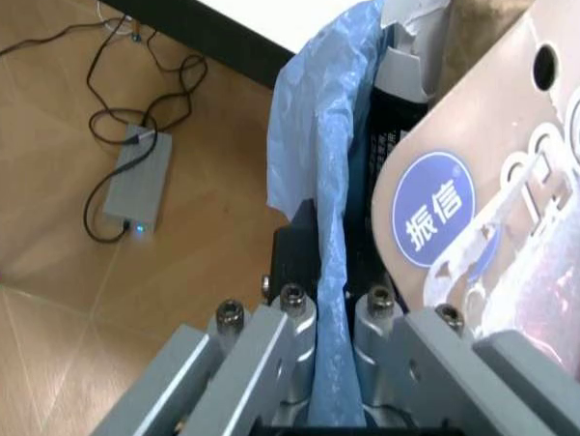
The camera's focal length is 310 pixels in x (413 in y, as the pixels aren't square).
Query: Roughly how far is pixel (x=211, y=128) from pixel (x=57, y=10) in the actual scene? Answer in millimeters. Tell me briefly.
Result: Somewhere around 617mm.
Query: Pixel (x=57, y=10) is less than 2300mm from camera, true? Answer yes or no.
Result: Yes.
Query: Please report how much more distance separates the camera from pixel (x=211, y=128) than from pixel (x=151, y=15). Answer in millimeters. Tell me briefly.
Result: Pixel (x=211, y=128) sits 913mm further back.
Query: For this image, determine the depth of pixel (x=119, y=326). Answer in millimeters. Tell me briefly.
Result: Roughly 819mm.
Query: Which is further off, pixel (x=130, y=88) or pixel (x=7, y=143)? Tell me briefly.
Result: It's pixel (x=130, y=88).
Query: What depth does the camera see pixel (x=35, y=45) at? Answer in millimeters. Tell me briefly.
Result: The camera is 1032mm from pixel (x=35, y=45).
